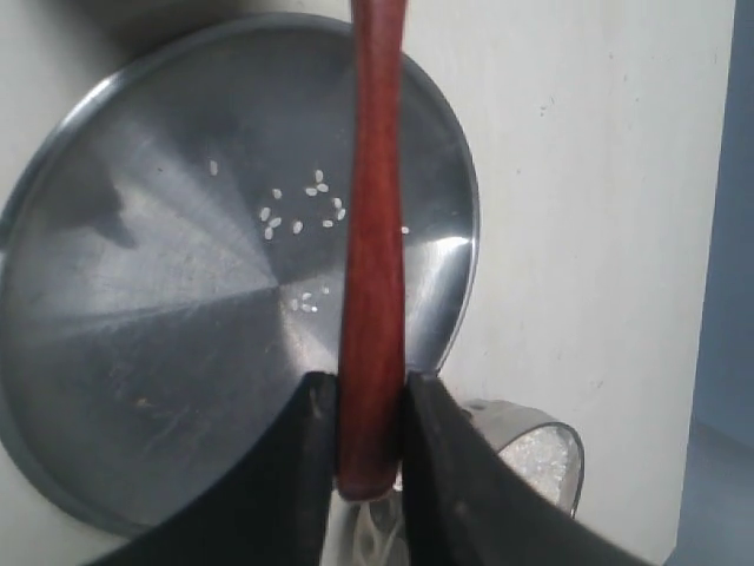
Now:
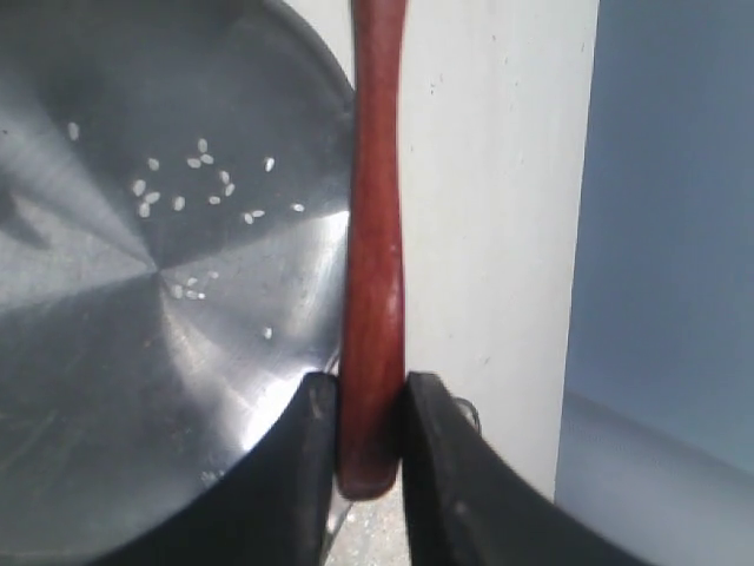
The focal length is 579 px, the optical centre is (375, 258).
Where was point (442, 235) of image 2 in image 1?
[551, 255]
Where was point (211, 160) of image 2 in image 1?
[326, 189]
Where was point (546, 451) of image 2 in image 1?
[668, 485]
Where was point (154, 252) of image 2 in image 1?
[276, 270]
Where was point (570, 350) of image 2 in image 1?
[700, 380]
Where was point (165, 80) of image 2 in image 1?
[289, 120]
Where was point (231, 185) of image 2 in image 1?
[343, 211]
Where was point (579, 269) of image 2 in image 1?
[711, 293]
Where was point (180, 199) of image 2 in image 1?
[299, 224]
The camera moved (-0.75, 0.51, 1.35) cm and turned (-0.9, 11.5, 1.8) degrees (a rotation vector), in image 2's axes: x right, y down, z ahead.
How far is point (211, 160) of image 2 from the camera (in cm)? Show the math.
Same point in image 1: (326, 189)
Lens distortion: small
With the camera's turn undone = (326, 189) rotated by (0.9, -11.5, -1.8) degrees = (203, 180)
Parallax in y = 180 - 160 = 20 px
Pixels from centre = 180 - 258 = -78 px
Depth = (focal length · move down - pixels from centre · move ahead) / parallax = (579 · 0.51 - (-78) · 1.35) / 20 = (295.29 - (-105.3)) / 20 = 400.59 / 20 = 20.0 cm
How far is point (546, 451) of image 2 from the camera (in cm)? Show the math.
Same point in image 1: (668, 485)
Lens distortion: small
With the camera's turn undone = (668, 485) rotated by (0.9, -11.5, -1.8) degrees = (539, 451)
Parallax in x = 539 - 546 = -7 px, too small to triangulate
Depth by eye ≈ 71.7 cm
